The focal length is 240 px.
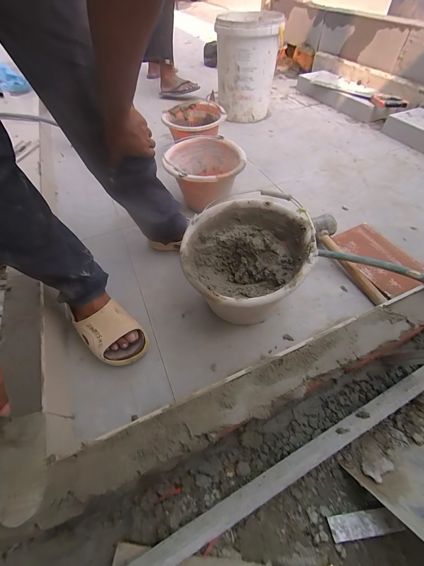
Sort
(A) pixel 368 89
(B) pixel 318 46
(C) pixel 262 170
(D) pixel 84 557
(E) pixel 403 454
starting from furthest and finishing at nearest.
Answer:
(B) pixel 318 46
(A) pixel 368 89
(C) pixel 262 170
(E) pixel 403 454
(D) pixel 84 557

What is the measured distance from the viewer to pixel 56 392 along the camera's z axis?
445 mm

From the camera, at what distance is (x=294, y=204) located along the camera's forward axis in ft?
1.78

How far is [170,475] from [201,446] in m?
0.15

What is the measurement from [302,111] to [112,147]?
1.24 meters

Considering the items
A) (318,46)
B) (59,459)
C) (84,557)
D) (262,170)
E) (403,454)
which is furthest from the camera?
(318,46)

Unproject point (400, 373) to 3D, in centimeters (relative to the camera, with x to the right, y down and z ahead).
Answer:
(44.8, 21.6, 56.6)

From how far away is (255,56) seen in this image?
1027mm

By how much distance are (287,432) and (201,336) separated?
0.882 ft

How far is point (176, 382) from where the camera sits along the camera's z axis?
0.51m

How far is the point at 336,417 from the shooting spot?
51.0 cm

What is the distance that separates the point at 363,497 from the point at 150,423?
0.42 metres

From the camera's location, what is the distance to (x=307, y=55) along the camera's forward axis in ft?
4.95

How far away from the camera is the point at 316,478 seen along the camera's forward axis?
1.515ft

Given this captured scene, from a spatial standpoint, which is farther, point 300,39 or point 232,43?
point 300,39

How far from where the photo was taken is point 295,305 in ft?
1.97

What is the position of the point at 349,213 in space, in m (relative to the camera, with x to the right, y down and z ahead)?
(0.463, -0.234, 0.799)

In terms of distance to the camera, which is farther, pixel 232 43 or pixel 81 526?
pixel 232 43

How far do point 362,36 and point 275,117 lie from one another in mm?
611

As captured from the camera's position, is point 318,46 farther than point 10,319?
Yes

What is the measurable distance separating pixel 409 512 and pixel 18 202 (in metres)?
0.81

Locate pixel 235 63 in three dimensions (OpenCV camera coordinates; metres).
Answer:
(0.102, -0.960, 1.041)

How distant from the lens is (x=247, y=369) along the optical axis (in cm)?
43.5
